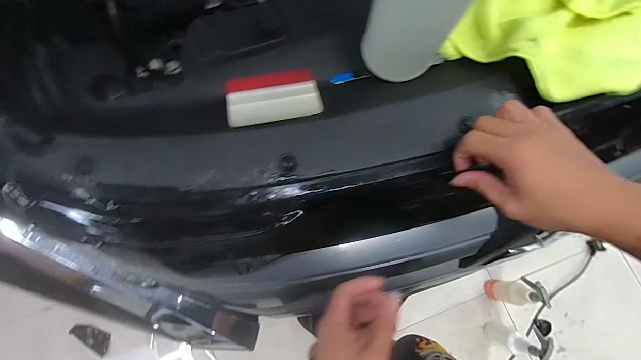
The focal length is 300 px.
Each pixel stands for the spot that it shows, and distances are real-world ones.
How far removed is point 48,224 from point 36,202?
0.02 metres

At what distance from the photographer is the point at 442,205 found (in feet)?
1.33

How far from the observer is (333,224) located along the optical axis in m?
0.44

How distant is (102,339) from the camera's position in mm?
1187

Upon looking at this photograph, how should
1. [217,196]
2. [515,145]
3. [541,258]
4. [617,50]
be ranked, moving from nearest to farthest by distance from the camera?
[515,145], [217,196], [617,50], [541,258]

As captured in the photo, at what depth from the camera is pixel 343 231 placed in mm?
442

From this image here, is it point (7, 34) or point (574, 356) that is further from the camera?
point (574, 356)

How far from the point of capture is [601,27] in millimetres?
367

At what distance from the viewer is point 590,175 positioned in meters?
0.23

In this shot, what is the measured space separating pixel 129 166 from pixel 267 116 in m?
0.15

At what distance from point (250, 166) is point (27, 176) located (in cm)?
21.9

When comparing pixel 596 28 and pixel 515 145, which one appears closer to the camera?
pixel 515 145

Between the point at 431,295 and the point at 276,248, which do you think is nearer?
the point at 276,248

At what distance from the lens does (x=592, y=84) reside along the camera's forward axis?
33.0 centimetres

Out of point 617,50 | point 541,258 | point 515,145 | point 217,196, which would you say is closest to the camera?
point 515,145

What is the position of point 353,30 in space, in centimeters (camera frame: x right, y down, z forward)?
(3.9, -18.1, 35.7)

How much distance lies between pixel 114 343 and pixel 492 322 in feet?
5.15

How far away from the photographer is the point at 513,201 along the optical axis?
0.27 meters

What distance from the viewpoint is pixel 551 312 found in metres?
1.31

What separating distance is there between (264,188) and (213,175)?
0.05 meters

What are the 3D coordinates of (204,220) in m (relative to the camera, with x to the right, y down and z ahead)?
(-0.125, 0.043, 0.317)

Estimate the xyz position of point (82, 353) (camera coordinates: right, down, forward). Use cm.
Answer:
(-105.2, 76.5, 129.5)

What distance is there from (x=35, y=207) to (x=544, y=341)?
1330mm
